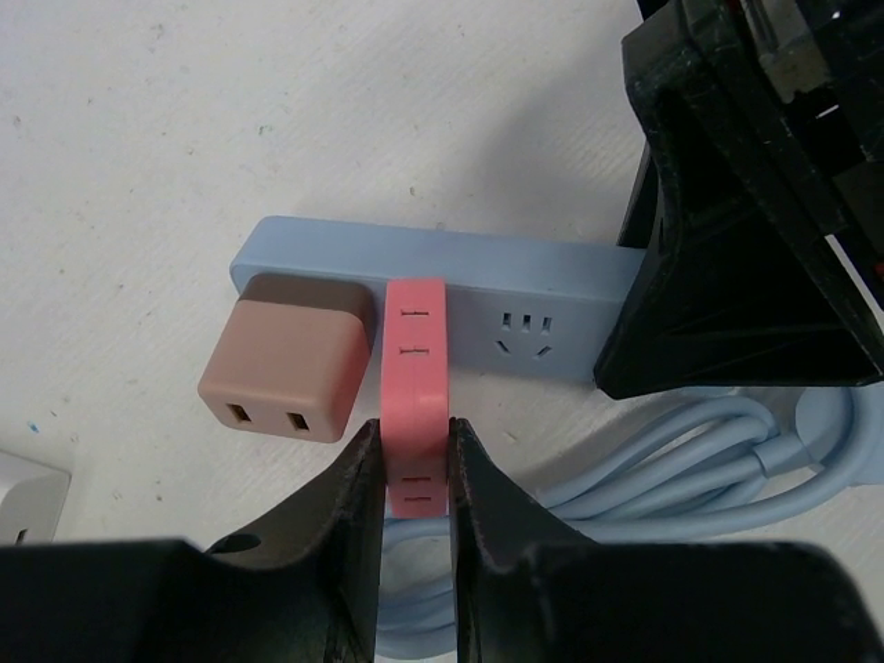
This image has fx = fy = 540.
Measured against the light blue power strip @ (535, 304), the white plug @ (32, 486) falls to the left in the image.
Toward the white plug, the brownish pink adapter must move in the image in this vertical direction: down.
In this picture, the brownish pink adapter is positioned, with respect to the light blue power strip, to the left.
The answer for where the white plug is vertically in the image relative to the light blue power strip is down.
